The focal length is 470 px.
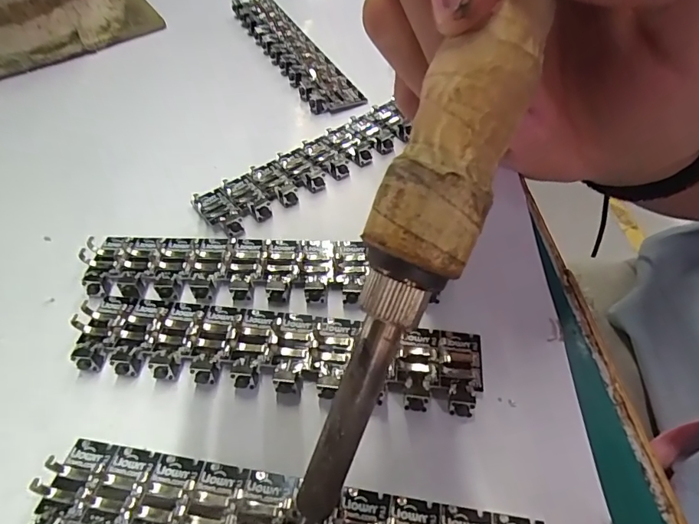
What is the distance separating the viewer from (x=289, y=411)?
121 mm

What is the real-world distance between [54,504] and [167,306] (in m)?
0.054

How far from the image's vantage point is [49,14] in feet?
0.728

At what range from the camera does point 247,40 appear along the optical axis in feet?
0.789

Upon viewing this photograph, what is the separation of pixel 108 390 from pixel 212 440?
0.034 m

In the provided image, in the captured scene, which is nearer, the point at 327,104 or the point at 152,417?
the point at 152,417

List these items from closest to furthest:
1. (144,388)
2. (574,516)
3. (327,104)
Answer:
(574,516) → (144,388) → (327,104)

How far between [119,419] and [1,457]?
2.8 cm

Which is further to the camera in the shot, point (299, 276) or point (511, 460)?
point (299, 276)

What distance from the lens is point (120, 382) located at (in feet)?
0.417

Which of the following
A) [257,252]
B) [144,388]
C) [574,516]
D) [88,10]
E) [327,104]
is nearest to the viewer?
[574,516]

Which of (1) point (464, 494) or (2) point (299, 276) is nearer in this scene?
(1) point (464, 494)

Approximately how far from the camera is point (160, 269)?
0.478 ft

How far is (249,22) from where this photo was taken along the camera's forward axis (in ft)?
0.782

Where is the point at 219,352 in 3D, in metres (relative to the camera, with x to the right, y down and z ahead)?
(-0.035, 0.025, 0.128)

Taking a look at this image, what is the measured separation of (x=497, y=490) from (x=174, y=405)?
0.269 feet

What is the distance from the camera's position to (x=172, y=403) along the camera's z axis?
0.124 m

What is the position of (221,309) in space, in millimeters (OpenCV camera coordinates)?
(-38, 14, 138)

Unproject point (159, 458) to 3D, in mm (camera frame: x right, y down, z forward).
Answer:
(-46, 47, 114)

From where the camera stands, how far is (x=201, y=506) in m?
0.106

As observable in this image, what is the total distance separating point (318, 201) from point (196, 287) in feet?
0.169

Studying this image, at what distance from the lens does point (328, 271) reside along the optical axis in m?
0.144

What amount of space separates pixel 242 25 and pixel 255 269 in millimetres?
162
